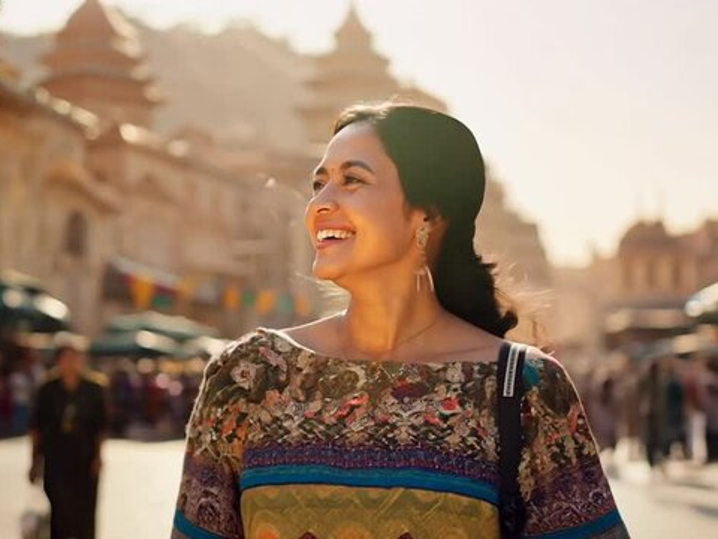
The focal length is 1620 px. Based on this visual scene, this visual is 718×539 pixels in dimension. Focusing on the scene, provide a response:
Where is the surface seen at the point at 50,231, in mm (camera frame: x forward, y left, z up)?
(43693, 8357, 1032)

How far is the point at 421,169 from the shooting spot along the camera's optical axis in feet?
10.9

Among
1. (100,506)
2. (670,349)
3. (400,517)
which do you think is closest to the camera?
(400,517)

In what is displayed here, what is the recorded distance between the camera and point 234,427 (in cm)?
325

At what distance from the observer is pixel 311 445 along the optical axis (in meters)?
3.14

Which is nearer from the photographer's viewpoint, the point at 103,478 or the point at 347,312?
the point at 347,312

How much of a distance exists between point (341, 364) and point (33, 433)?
25.3ft

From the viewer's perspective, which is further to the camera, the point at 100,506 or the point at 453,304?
the point at 100,506

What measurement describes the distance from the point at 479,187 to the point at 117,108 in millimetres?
62432

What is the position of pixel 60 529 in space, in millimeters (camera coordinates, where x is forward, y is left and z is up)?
(9803, 1811, -1575)

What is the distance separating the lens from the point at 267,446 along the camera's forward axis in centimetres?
317

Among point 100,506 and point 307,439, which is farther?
point 100,506

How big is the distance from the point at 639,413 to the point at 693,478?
3426mm

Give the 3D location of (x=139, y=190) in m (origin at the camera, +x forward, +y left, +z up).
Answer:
(56.27, 7.63, 2.73)

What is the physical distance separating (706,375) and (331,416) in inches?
954

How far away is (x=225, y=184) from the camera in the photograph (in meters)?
67.2

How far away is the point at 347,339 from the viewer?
132 inches

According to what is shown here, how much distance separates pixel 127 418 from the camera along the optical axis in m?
33.7

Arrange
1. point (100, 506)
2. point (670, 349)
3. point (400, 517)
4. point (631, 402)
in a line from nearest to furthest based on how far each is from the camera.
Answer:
point (400, 517) < point (100, 506) < point (631, 402) < point (670, 349)

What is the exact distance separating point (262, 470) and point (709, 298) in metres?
16.4

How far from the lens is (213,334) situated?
163 ft

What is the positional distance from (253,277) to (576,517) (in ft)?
216

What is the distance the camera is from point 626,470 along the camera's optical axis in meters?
24.2
